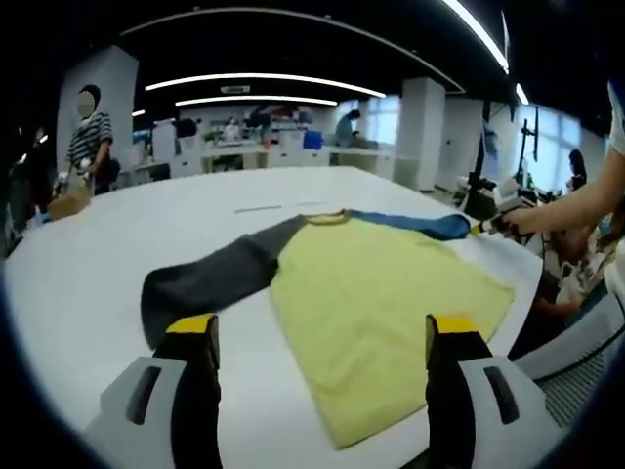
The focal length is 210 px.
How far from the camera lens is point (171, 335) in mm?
68

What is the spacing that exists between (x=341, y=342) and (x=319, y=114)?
20.399ft

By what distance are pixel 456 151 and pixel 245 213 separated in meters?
4.67

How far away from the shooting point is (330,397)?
138 millimetres

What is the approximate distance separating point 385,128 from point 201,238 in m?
5.22

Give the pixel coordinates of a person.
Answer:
(90,147)

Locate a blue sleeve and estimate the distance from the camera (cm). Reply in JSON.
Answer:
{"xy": [410, 223], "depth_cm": 49.0}

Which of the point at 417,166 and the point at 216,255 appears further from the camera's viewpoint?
the point at 417,166

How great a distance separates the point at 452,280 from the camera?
0.948ft

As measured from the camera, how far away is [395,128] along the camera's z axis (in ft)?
13.79

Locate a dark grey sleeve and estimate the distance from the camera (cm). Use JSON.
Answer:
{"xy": [211, 278], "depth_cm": 26.3}

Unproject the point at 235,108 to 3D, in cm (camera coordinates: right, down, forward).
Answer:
(-231.3, -329.6, 458.4)

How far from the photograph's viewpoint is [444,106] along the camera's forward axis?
328.1cm

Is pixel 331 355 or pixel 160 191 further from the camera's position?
pixel 160 191

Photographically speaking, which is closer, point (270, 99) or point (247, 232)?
point (247, 232)

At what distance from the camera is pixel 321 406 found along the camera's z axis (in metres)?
0.13

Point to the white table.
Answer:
(117, 243)

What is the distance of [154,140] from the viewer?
1.57m

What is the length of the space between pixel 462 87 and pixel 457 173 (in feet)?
6.53

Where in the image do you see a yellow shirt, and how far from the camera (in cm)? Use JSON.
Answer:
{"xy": [376, 317], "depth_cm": 22.9}

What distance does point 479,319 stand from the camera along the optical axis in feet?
0.68

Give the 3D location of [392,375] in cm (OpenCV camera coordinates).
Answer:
(6.9, 14.0, 15.5)
